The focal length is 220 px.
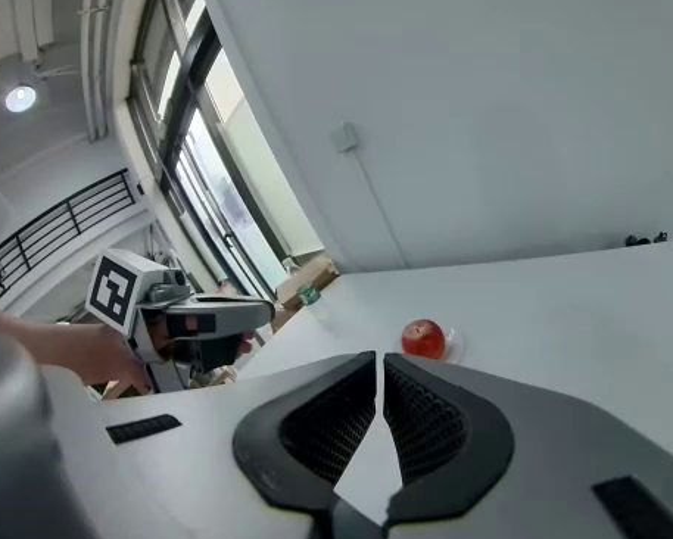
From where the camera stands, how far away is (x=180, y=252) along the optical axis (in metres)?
3.361

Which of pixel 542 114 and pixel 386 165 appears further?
pixel 386 165

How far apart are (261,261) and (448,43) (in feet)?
7.255

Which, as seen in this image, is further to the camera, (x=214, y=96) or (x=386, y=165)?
(x=214, y=96)

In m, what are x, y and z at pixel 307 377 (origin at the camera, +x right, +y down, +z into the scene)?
(-0.013, 0.044, 0.089)

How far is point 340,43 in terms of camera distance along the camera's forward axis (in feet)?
1.568

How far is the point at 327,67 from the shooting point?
1.800 ft

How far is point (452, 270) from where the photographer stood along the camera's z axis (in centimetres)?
57.3

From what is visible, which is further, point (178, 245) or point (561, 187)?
point (178, 245)

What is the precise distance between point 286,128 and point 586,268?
1.035 metres

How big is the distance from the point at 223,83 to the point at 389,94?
5.029 ft

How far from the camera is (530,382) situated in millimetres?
231

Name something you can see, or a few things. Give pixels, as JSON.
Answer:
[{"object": "small clear plate", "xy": [448, 343]}]

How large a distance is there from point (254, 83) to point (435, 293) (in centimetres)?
104.4

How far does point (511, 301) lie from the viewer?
14.37 inches

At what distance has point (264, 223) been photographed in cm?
177.1

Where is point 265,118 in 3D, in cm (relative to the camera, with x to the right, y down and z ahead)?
(-31.4, -60.4, 79.6)

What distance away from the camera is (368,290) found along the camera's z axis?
75.1 centimetres
